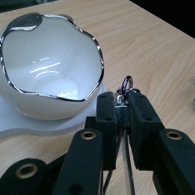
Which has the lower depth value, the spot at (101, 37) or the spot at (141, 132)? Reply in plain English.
The spot at (141, 132) is closer.
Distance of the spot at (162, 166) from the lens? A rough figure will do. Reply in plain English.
I'd estimate 0.07 metres.
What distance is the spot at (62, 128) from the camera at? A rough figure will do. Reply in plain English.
It's roughly 0.27 metres from the lens.
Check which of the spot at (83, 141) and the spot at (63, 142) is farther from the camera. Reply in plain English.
The spot at (63, 142) sits farther back.
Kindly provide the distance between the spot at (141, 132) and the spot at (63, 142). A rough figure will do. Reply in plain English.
Roughly 0.22 metres.
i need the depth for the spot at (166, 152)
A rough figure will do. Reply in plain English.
Depth: 0.06 metres.
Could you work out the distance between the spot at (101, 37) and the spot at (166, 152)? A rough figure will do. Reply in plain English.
approx 0.43 metres
